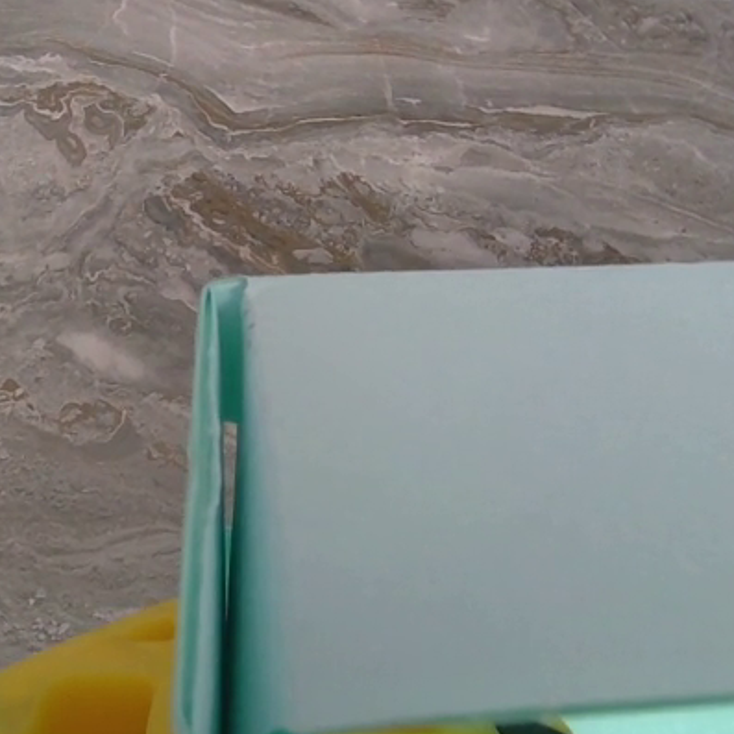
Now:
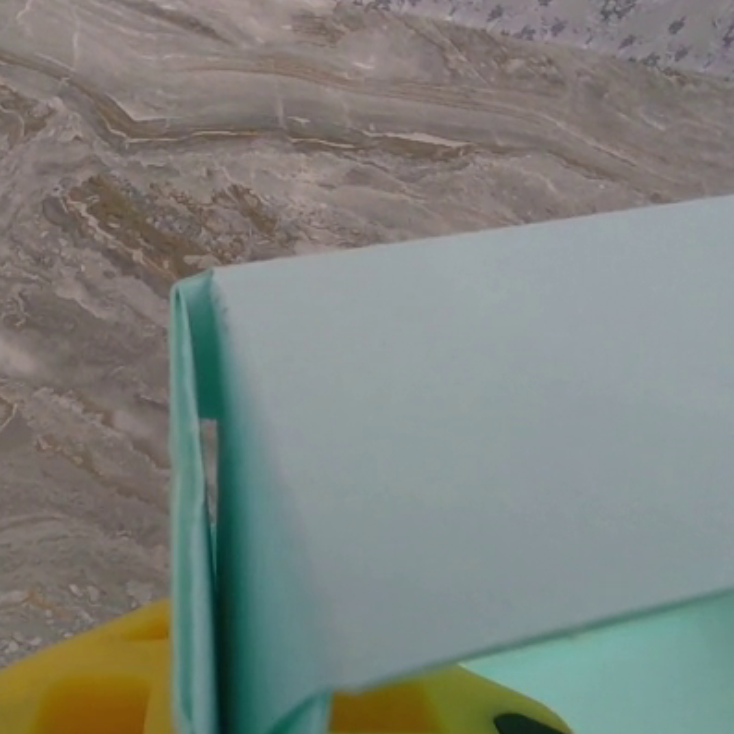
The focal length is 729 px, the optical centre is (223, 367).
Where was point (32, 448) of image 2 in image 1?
[143, 457]
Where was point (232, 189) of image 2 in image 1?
[341, 177]
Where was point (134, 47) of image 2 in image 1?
[232, 37]
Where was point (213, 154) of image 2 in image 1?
[320, 142]
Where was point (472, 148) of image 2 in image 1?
[604, 118]
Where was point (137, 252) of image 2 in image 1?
[244, 248]
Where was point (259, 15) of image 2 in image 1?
out of view
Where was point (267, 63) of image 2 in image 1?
[372, 44]
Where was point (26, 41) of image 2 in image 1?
[123, 40]
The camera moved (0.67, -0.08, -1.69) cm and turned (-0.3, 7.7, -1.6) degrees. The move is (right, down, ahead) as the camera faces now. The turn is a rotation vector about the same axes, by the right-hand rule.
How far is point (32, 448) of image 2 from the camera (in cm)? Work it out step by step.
Match in image 1: (143, 457)
Lens distortion: small
With the camera's turn undone = (143, 457) rotated by (0.3, -7.7, 1.6) degrees = (39, 452)
Disparity in x = 39 - 32 = 7 px, too small to triangulate
Depth ≈ 25.7 cm
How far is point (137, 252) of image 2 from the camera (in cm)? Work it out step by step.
Match in image 1: (244, 248)
Lens distortion: small
With the camera's turn undone = (244, 248) rotated by (0.3, -7.7, 1.6) degrees = (149, 243)
Disparity in x = 149 - 137 = 12 px
Pixels from centre = 149 - 223 = -74 px
Depth = (focal length · move right - pixels from centre · move ahead) / disparity = (729 · 0.67 - (-74) · (-1.69)) / 12 = (488.43 - 125.06) / 12 = 363.37 / 12 = 30.3 cm
